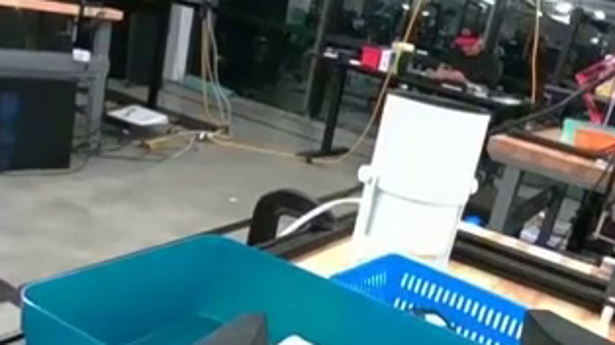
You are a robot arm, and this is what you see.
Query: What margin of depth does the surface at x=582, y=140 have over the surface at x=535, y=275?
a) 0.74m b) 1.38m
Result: b
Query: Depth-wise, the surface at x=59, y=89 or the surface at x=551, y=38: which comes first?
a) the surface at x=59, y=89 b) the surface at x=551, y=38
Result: a
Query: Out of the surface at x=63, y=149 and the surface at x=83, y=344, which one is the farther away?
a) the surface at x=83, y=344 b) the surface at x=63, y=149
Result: b
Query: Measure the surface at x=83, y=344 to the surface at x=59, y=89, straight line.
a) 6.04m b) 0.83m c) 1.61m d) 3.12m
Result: d
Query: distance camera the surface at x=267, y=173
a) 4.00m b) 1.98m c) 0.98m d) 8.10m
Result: a
